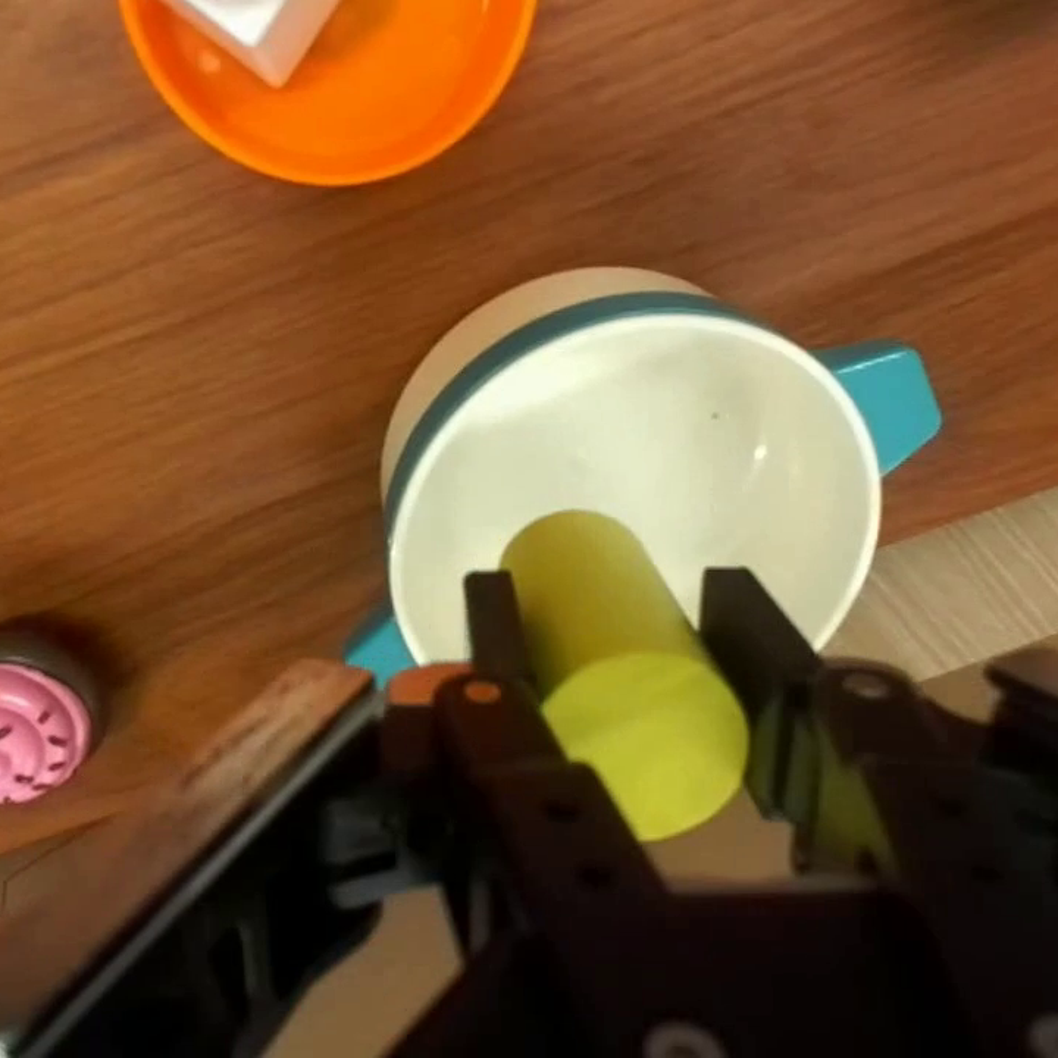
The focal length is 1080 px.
(1) Longest visible extent of the teal handle at (877, 369)?
Solution: 3.2 cm
(2) How much is the distance from the teal handle at (877, 369) to the yellow cylinder at (642, 710)?
Solution: 16.7 cm
(3) Which one is less deep in the scene, the yellow cylinder or the teal handle at (877, 369)?
Solution: The yellow cylinder
